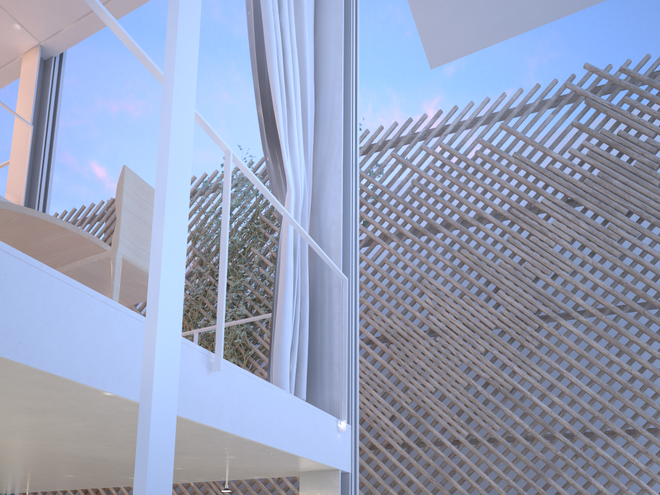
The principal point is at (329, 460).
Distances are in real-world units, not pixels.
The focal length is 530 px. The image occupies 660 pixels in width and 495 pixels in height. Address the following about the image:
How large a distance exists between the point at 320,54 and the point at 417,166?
2053 mm

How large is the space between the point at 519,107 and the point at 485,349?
176 cm

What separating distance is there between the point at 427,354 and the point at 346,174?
1.71m

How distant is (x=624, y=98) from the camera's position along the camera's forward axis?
3.38m

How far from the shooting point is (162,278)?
0.83ft

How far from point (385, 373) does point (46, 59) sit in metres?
3.27

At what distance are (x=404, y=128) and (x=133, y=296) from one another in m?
3.53

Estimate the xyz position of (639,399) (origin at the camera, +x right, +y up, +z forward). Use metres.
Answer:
(2.36, 0.47, 4.04)

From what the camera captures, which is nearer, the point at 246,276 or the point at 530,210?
the point at 530,210

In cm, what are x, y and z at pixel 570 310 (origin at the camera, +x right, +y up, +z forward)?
(149, 93, 328)

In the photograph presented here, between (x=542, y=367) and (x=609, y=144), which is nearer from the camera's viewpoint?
(x=609, y=144)

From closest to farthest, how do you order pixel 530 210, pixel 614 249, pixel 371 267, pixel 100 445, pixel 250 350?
1. pixel 100 445
2. pixel 614 249
3. pixel 530 210
4. pixel 250 350
5. pixel 371 267

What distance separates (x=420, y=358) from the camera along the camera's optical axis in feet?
11.7

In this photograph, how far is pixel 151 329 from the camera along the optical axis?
0.25 m

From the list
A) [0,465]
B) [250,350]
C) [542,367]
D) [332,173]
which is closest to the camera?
[0,465]

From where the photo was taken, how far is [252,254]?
13.9 ft

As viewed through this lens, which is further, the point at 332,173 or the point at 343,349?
the point at 332,173

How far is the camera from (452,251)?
11.8 ft

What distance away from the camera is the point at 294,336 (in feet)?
5.70

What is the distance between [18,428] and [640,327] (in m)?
3.28

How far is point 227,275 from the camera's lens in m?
4.20

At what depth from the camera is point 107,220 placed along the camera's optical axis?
490 centimetres

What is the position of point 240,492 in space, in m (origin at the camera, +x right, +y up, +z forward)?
(-0.66, -0.23, 3.87)
